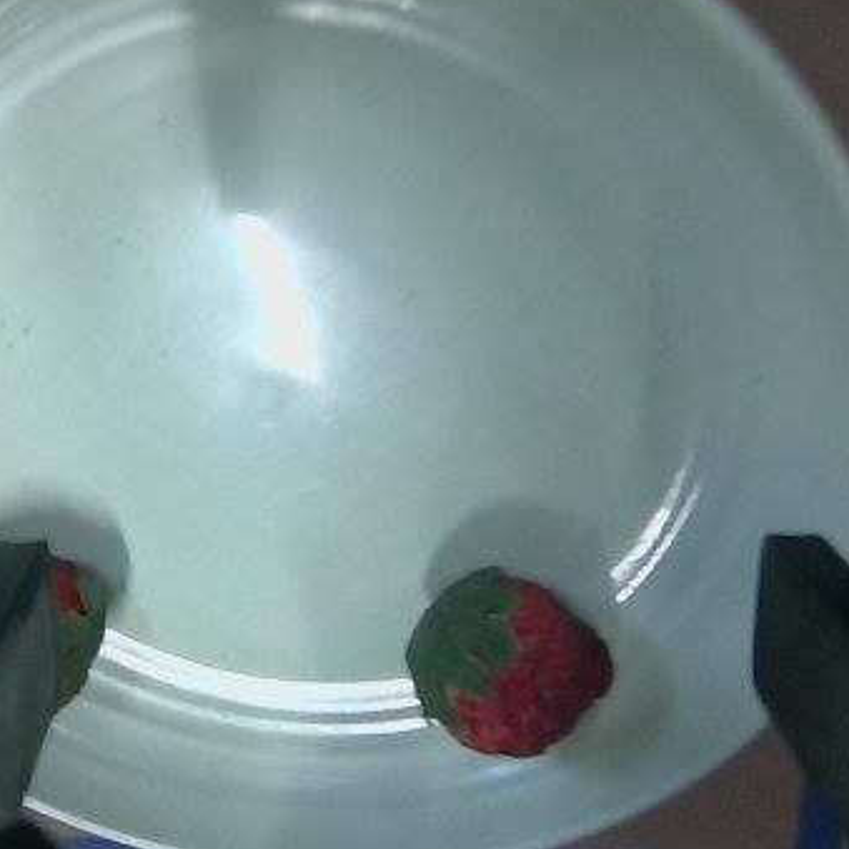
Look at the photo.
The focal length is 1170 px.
Input: If a hand at the photo's centre reaches for the plate near (284, 219), does it go left or right?
Output: left
Input: If this photo were flipped left to right, which half would the part of the plate near (284, 219) appear in, right or left?
Output: right
